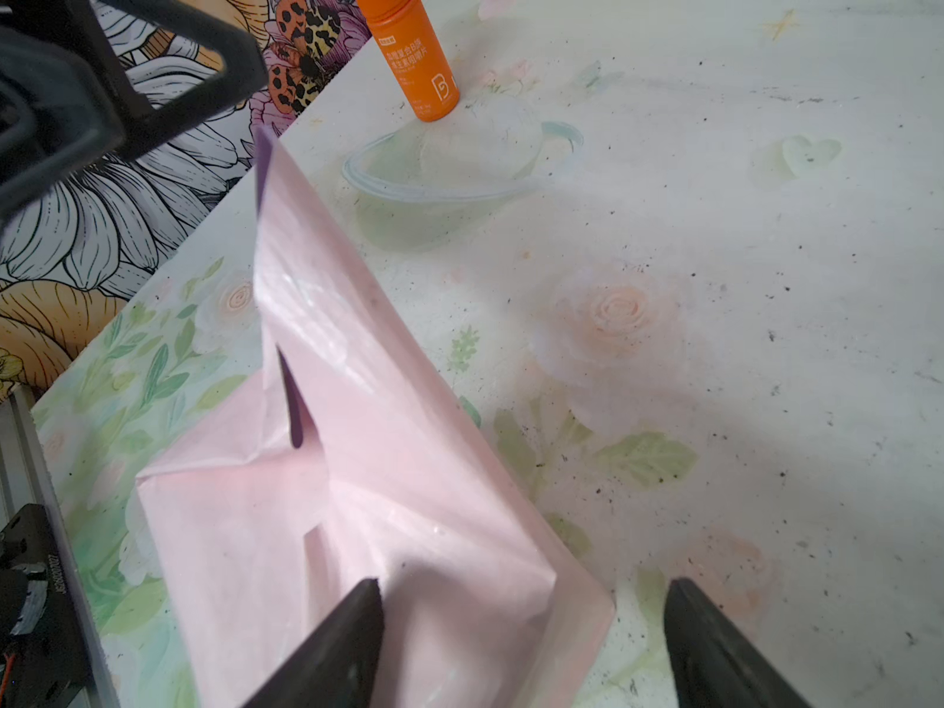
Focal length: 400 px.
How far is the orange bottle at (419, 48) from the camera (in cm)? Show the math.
Actual span ≈ 5.1 cm
Edge pixels: (388, 64), (438, 40)
Span in pixels = √((438 - 388)² + (64 - 40)²) = 55 px
Distance = focal length · actual span / span in pixels = 400 · 5.1 / 55 = 37.1 cm
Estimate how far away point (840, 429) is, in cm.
19.4
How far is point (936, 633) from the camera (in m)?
0.156
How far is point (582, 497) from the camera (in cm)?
21.9
